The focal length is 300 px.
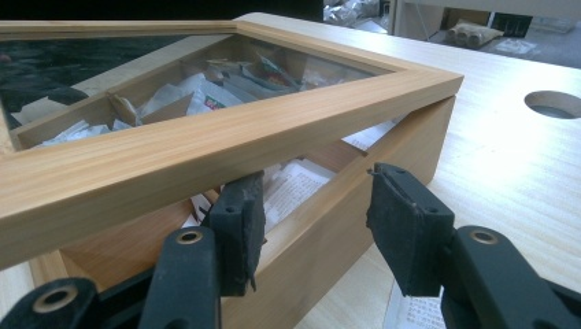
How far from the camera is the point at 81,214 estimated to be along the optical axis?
0.205ft

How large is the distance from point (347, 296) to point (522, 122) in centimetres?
23.3

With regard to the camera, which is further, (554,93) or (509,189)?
(554,93)

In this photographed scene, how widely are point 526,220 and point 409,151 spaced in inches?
4.21

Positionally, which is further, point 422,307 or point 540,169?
point 540,169

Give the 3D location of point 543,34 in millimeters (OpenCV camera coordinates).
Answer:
(1431, -732, 1673)

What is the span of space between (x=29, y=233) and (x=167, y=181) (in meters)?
0.027

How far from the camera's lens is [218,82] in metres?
0.228

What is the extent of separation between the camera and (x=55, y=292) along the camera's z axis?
0.054 m

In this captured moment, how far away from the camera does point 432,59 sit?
0.378 m

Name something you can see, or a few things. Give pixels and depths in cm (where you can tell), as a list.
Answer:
- box wall (329,222): 13.8 cm
- lid (206,144)
- printed paper slip (411,311): 16.7 cm

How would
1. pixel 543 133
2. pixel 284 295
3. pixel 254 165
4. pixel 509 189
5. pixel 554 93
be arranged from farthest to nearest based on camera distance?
pixel 554 93
pixel 543 133
pixel 509 189
pixel 284 295
pixel 254 165

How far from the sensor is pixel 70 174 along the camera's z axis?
0.066 m

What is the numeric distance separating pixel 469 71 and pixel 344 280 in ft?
0.978

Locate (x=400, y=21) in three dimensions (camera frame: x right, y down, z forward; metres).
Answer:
(0.561, -0.727, 1.502)

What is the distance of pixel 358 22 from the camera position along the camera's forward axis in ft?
6.661

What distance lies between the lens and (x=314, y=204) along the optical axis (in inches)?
5.32

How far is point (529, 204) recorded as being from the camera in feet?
0.682
